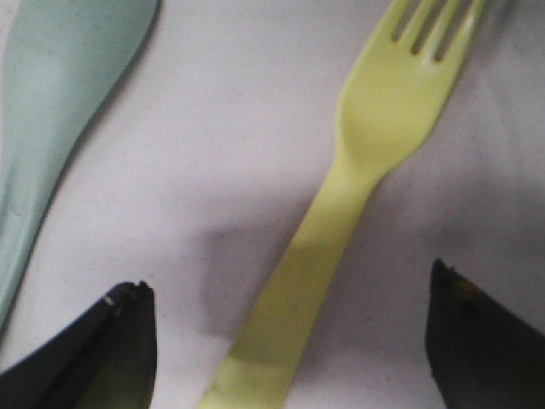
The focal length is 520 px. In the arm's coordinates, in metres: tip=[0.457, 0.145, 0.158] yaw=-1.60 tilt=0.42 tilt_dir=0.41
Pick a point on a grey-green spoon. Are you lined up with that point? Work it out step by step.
Grey-green spoon: at (86, 12)
Where the gripper would land: (305, 296)
Gap right in the image: about -0.054 m
Gap up in the image: about 0.075 m
Image right, in the arm's axes = (cos(yaw), sin(yaw)) = (cos(-1.60), sin(-1.60)) = (-0.029, -1.000)
Image up, in the arm's axes = (-sin(yaw), cos(yaw)) = (1.000, -0.029)
Move = gap right * image right + gap up * image up = -0.054 * (-0.029, -1.000) + 0.075 * (1.000, -0.029) = (0.077, 0.052) m
Target = tip + move = (0.457, 0.145) + (0.077, 0.052) = (0.534, 0.197) m
Length of the move = sqrt(0.077^2 + 0.052^2) = 0.093 m
Lined up (within 0.02 m)? 0.093 >= 0.02, so no
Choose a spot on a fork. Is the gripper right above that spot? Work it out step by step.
Fork: at (402, 77)
Where the gripper would land: (305, 296)
Gap right in the image: about 0.026 m
Gap up in the image: about 0.056 m
Image right, in the arm's axes = (cos(yaw), sin(yaw)) = (cos(-1.60), sin(-1.60)) = (-0.029, -1.000)
Image up, in the arm's axes = (-sin(yaw), cos(yaw)) = (1.000, -0.029)
Move = gap right * image right + gap up * image up = 0.026 * (-0.029, -1.000) + 0.056 * (1.000, -0.029) = (0.055, -0.028) m
Target = tip + move = (0.457, 0.145) + (0.055, -0.028) = (0.512, 0.117) m
Length of the move = sqrt(0.055^2 + (-0.028)^2) = 0.062 m
Lined up (within 0.02 m)? 0.062 >= 0.02, so no
